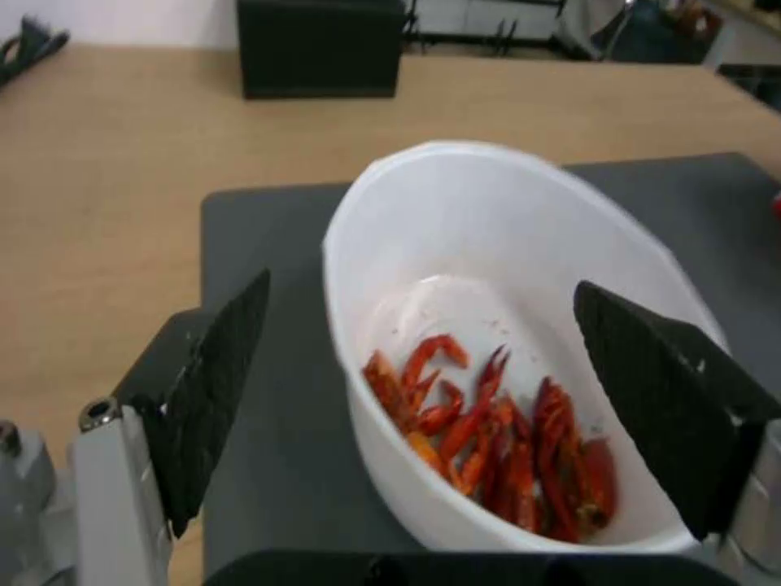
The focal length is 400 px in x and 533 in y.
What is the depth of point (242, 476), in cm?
24.8
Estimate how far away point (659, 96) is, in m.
0.762
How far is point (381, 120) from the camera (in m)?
0.532
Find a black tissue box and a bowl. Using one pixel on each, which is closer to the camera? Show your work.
Black tissue box: at (302, 47), depth ≈ 48.1 cm
Bowl: at (468, 241), depth ≈ 34.8 cm
Comparison: 34.8 < 48.1
Answer: bowl
